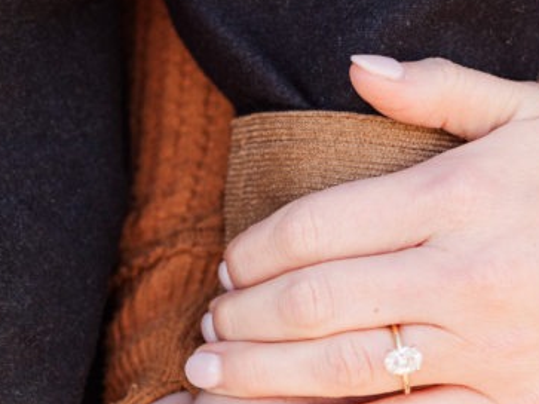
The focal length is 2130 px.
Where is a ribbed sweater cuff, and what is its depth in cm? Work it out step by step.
Position in the image: (314, 158)
Endpoints: (226, 181), (444, 132)
Span in pixels = sqrt((444 - 226)^2 + (181 - 132)^2) = 223 px
Real span: about 8.5 cm
Distance from the camera = focal length * real span / span in pixels = 2130 * 8.5 / 223 = 81.2 cm
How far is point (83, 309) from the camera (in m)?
0.82
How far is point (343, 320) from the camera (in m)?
0.78
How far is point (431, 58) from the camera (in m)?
0.80
